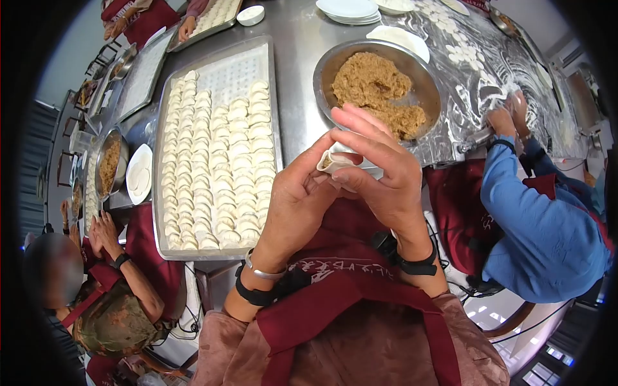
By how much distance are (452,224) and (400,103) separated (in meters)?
0.363

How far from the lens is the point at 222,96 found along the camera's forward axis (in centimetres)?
45.5

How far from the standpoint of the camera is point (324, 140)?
206 millimetres

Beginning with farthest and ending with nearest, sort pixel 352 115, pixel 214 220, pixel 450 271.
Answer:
pixel 450 271, pixel 214 220, pixel 352 115

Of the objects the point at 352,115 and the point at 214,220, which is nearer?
the point at 352,115

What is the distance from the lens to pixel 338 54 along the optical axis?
1.198 ft

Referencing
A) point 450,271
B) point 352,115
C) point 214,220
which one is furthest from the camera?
point 450,271

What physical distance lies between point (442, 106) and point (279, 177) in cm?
38.7

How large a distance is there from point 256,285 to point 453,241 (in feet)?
1.733

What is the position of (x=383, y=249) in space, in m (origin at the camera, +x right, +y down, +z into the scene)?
(0.100, 0.086, 0.291)

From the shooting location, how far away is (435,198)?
1.736 feet

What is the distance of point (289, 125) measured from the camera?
0.438 meters

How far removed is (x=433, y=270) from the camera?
0.772 ft

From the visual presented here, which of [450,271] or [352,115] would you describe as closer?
[352,115]

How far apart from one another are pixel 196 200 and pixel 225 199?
0.095m

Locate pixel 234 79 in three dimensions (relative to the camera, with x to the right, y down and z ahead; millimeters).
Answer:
(-241, -329, 456)

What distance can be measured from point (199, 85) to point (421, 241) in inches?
26.91

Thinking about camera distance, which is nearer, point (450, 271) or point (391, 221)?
point (391, 221)

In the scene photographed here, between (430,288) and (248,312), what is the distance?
27.9 cm

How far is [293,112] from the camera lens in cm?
43.7

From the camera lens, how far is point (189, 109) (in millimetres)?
443

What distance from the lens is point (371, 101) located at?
0.335 m

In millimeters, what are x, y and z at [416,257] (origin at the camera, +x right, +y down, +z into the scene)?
(130, 84, 232)
